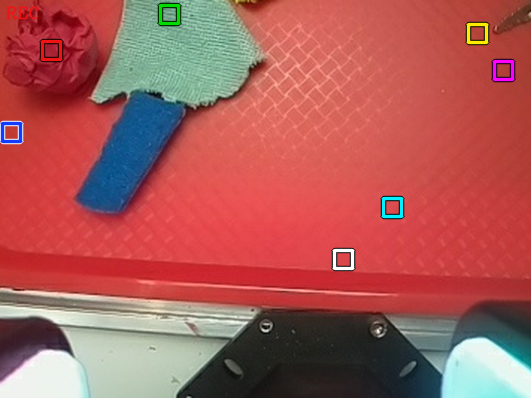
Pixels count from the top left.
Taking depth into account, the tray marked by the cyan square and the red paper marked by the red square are 8.0 in apart.
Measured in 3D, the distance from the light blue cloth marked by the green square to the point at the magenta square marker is 7.7 in.
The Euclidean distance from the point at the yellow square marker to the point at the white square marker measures 6.1 in.
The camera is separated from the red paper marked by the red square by 9.7 in.
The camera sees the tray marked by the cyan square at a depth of 11.0 in.
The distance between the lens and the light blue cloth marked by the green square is 10.8 in.
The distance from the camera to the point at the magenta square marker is 11.1 in.
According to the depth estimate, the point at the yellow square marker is 11.1 in from the camera.
